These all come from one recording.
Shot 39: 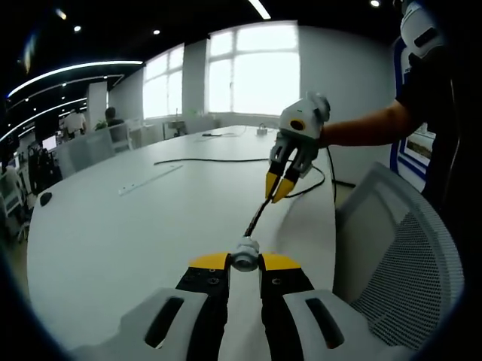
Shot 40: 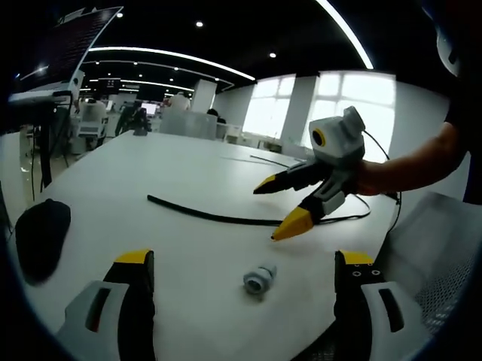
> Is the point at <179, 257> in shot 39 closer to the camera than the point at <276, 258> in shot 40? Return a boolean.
False
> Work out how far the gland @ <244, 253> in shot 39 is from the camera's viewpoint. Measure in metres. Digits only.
0.114
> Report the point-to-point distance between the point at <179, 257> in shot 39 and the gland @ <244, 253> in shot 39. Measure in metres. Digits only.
0.178
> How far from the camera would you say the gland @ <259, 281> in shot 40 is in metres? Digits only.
0.104
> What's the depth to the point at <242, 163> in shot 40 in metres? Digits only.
0.607
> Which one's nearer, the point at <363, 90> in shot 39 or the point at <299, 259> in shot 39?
point at <299, 259> in shot 39
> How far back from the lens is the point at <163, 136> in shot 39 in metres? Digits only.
3.262
